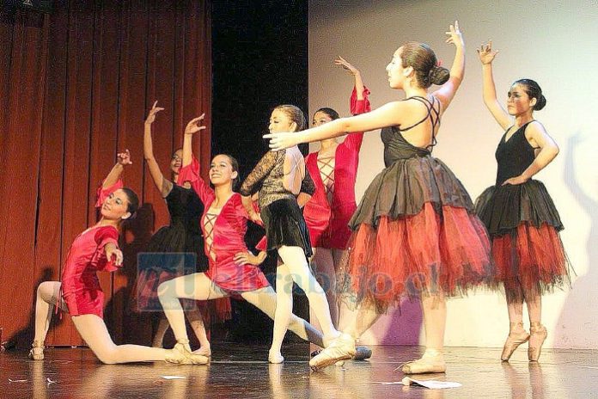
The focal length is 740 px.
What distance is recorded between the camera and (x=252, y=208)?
3971mm

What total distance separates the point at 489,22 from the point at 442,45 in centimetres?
37

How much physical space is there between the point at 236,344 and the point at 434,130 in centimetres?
290

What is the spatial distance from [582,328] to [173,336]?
2.83m

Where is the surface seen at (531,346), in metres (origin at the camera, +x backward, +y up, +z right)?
(-3.68, -0.73, 1.15)

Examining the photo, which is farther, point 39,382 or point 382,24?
point 382,24

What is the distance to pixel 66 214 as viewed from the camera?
5.29 m

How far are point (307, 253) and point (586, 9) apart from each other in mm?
2706

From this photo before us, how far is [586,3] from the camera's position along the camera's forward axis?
4.92m

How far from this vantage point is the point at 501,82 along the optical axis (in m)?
5.14

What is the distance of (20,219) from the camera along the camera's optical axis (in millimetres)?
5121

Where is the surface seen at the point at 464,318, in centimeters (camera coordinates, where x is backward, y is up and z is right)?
(-517, -83, 115)

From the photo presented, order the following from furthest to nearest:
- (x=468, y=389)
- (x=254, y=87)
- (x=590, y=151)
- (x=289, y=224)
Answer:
(x=254, y=87) → (x=590, y=151) → (x=289, y=224) → (x=468, y=389)

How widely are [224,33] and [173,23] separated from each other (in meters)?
0.43

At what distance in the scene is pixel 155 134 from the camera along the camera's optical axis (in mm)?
5570

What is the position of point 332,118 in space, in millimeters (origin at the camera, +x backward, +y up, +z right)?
(-4363, 476, 199)

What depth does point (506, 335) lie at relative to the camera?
16.3ft

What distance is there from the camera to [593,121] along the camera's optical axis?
4.85m

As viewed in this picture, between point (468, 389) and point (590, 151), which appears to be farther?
point (590, 151)

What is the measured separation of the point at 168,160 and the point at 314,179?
1.54 metres

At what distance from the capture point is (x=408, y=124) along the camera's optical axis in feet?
9.77

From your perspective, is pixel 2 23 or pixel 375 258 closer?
pixel 375 258

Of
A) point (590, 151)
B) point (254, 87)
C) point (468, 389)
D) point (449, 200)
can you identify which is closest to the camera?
point (468, 389)
